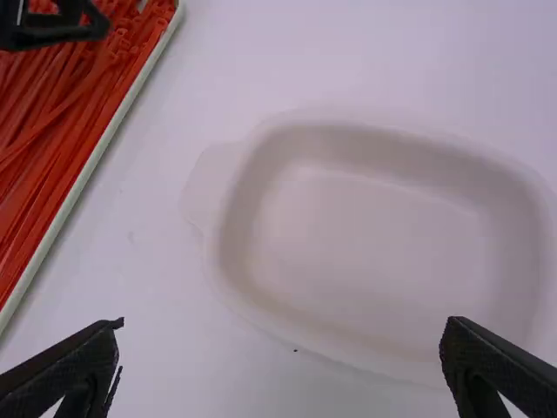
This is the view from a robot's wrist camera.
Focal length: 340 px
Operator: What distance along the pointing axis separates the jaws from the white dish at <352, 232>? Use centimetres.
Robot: Approximately 13.5 cm
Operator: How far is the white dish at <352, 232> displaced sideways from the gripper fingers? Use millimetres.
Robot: 49 mm right
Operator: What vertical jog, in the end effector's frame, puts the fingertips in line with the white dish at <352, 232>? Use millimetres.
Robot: 42 mm down
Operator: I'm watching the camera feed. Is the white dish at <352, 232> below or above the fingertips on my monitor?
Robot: Above
